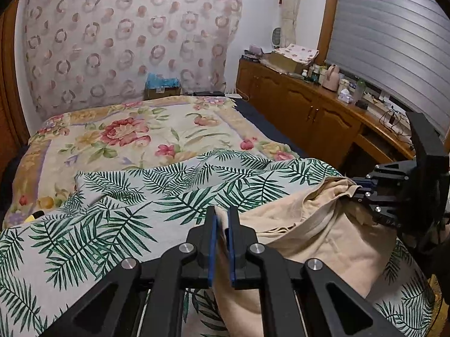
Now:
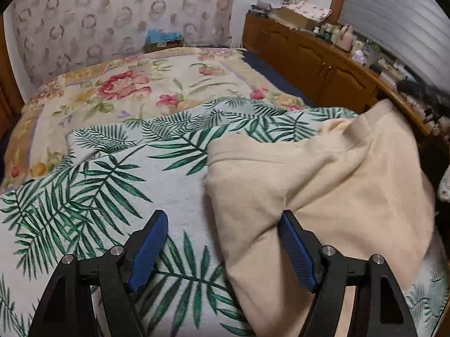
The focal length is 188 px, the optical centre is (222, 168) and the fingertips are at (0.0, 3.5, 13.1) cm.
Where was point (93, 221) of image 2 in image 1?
[116, 252]
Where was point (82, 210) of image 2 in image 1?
[107, 244]
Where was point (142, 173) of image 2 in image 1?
[150, 222]
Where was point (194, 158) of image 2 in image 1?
[186, 213]
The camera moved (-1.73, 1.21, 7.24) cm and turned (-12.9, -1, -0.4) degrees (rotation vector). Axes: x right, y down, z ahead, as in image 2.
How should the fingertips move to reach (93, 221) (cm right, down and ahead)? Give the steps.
Match in image 1: (116, 252)
Lens distortion: large, but it mostly cancels out here
Corrected for the turn = (116, 252) rotated by (12.9, 1, 0.4) degrees = (127, 204)
Disparity in x = 127 - 93 = 34 px
Pixels from centre = 127 - 222 = -95 px
Depth = (focal length × move right - pixels from centre × move ahead) / disparity = (188 × (-1.73) - (-95) × 7.24) / 34 = (-325.24 - (-687.8)) / 34 = 362.56 / 34 = 10.7 cm
Right of the camera ≈ -9.2 cm
Down from the camera ≈ 3.8 cm
Offset = (right, down, depth) - fingertips = (-9.2, 3.8, 10.7) - (0.0, 3.5, 13.1) = (-9.2, 0.3, -2.4) cm
Is that point where the fingertips would close? no
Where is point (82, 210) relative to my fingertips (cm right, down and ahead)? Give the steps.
Match in image 1: (107, 244)
Lens distortion: large, but it mostly cancels out here
Corrected for the turn = (107, 244) rotated by (12.9, 1, 0.4) degrees = (118, 197)
Disparity in x = 118 - 82 = 36 px
Pixels from centre = 118 - 222 = -104 px
Depth = (focal length × move right - pixels from centre × move ahead) / disparity = (188 × (-1.73) - (-104) × 7.24) / 36 = (-325.24 - (-752.96)) / 36 = 427.72 / 36 = 11.9 cm
Right of the camera ≈ -11.4 cm
Down from the camera ≈ 3.5 cm
Offset = (right, down, depth) - fingertips = (-11.4, 3.5, 11.9) - (0.0, 3.5, 13.1) = (-11.4, 0.0, -1.2) cm
Is that point where the fingertips would close? no
